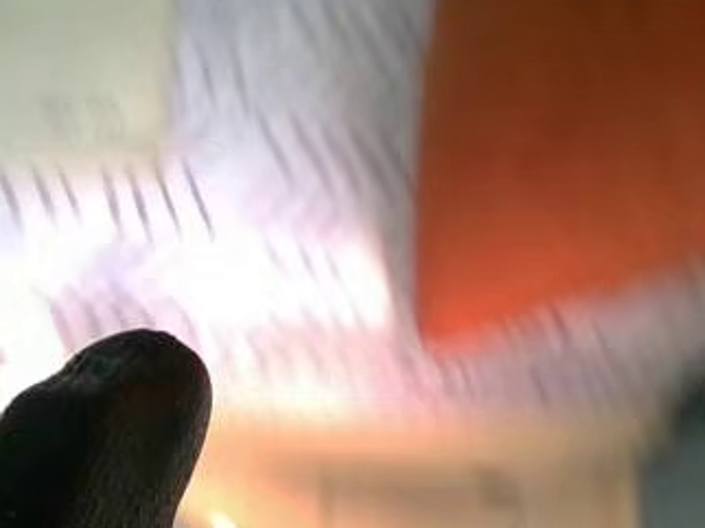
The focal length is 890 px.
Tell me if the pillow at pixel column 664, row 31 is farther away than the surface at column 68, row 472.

Yep.

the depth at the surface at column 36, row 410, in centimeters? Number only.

7.8

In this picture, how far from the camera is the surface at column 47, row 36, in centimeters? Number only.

47.3

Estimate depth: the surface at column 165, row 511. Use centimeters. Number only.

9.2

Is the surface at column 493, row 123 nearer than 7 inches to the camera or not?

Nope.

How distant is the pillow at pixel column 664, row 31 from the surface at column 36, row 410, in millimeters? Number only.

275

